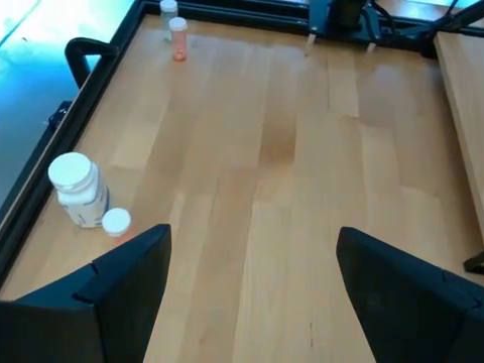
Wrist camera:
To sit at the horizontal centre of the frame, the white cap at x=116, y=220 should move right.
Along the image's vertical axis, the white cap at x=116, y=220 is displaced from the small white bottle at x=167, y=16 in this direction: down.
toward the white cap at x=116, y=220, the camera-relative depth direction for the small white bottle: closer
